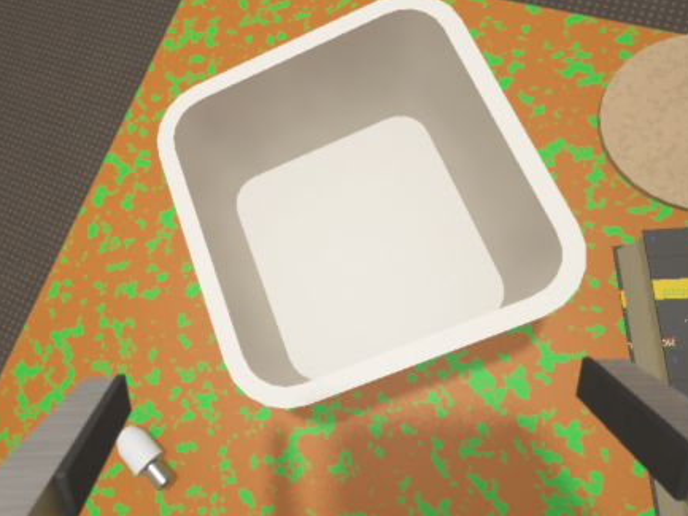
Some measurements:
the coaster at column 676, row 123 L/R of the jaws: right
the bin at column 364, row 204 L/R of the jaws: right
the plug L/R of the jaws: left
